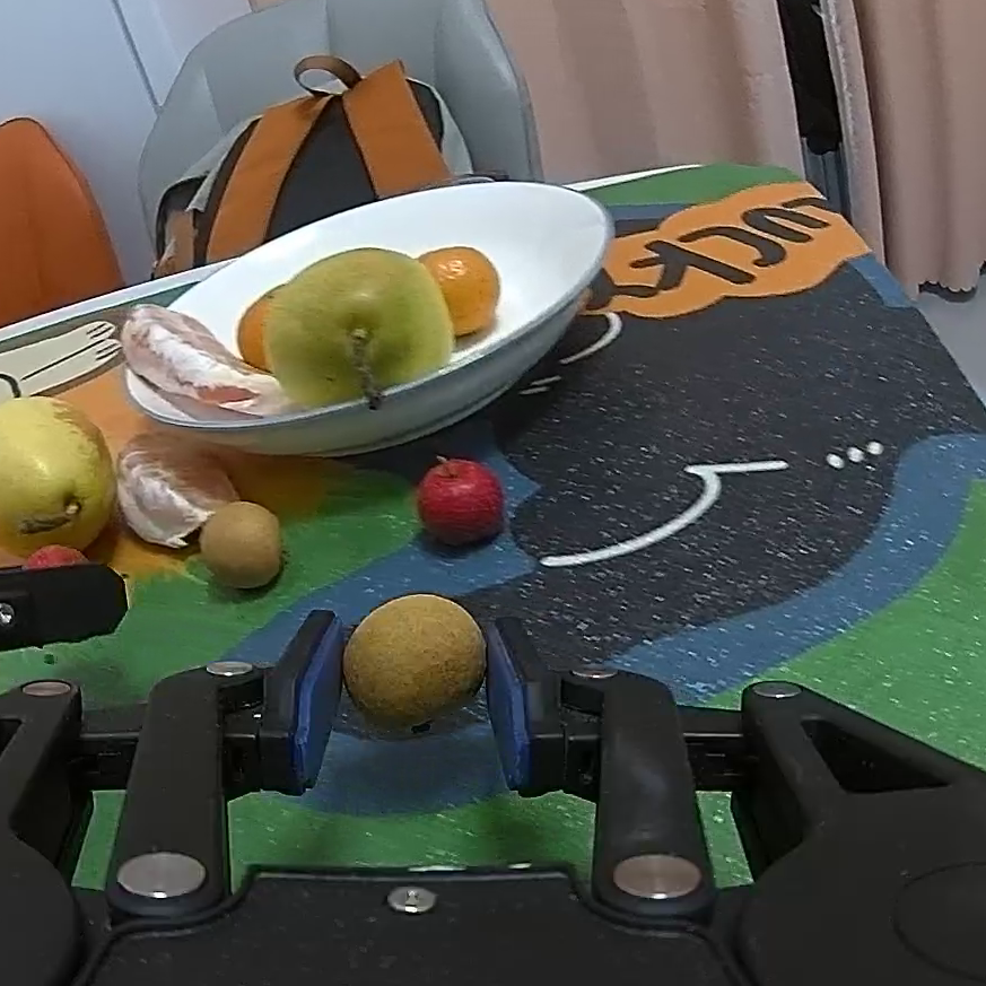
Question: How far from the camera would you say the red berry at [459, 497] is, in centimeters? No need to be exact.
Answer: Close to 24 centimeters.

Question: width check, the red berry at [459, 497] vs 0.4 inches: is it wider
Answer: yes

